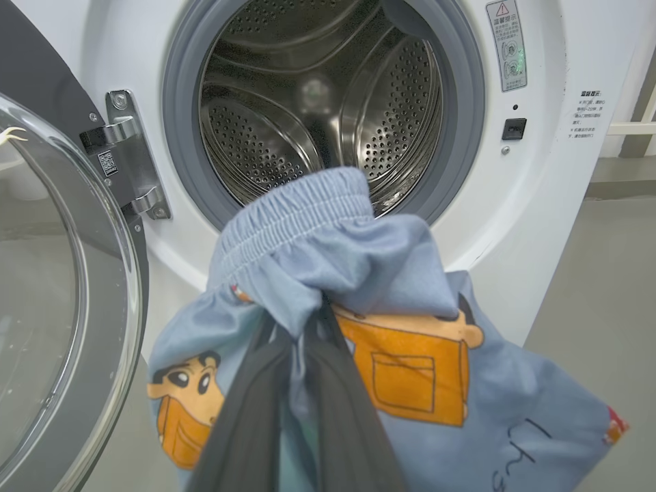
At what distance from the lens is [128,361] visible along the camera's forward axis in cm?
21.9

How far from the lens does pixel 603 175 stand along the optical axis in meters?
1.24

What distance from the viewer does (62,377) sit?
0.782 ft

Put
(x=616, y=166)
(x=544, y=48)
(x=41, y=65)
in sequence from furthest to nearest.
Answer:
(x=616, y=166), (x=544, y=48), (x=41, y=65)

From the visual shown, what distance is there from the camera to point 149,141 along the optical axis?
31.5 cm

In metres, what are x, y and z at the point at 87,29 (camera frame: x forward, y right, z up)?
(0.247, -0.196, 0.178)

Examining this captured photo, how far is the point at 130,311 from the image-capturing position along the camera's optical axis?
216 mm

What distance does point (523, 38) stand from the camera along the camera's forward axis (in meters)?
0.29

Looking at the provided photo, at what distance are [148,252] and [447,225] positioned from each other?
34.7 cm

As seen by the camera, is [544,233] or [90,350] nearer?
[90,350]

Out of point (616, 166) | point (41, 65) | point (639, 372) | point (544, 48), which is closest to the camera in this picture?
point (41, 65)

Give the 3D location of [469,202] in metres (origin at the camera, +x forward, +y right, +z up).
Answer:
(0.382, 0.158, 0.048)

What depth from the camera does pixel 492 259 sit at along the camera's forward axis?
407mm

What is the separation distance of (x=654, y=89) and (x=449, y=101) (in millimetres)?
1326

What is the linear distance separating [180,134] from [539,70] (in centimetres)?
34.3

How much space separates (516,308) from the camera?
0.46 m

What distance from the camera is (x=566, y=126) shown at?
0.32 m

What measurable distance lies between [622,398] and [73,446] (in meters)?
0.75

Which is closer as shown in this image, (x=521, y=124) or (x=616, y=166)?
(x=521, y=124)

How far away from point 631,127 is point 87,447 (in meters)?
1.70

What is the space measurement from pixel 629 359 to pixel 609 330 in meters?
0.07

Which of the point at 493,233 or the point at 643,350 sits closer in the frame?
the point at 493,233

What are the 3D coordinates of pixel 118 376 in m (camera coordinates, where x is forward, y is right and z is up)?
(0.213, -0.140, -0.088)
